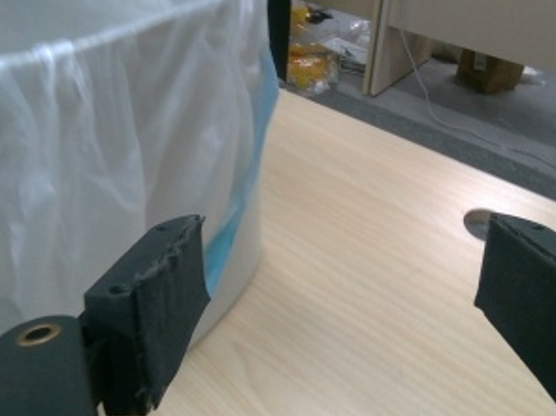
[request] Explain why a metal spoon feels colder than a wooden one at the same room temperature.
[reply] Metal conducts heat away from your hand faster than wood does.
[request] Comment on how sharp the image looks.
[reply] Somewhat soft and grainy
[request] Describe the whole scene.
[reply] Two dark gripper fingers reach over a pale wood-grain tabletop, with a large bin lined with a white plastic bag on the left. Behind the table, there is a grey floor with a brown box, a pale cable and some yellow and clear plastic-wrapped items near office furniture.
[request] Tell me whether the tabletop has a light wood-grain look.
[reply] Yes, it does.
[request] The thin white bag at (48, 160) vs the surface at (40, 334): is the first one nearer the camera? Write 1 for yes and 0 for no.
[reply] 0
